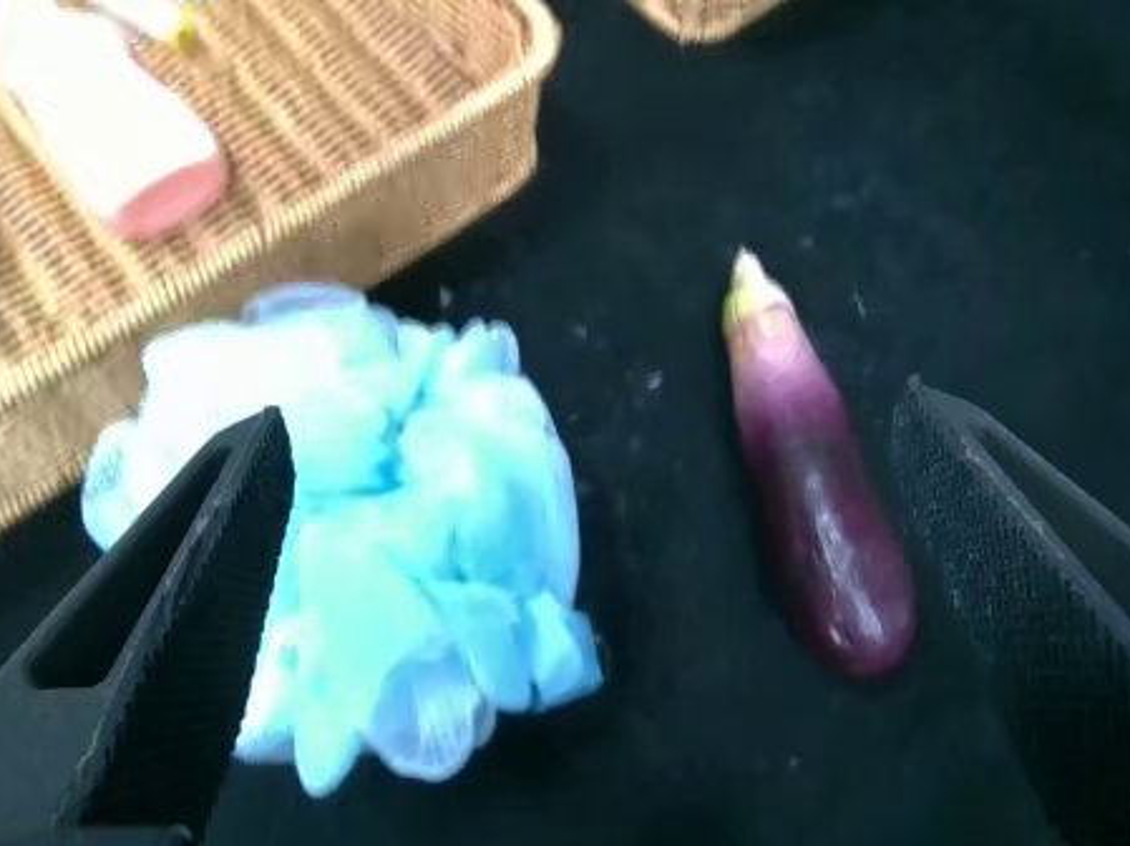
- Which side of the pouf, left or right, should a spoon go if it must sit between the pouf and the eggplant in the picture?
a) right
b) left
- a
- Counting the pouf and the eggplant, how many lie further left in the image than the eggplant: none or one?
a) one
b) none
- a
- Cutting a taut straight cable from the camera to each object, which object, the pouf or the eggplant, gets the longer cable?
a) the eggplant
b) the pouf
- a
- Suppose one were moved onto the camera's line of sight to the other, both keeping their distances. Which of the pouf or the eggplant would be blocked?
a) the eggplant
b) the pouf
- a
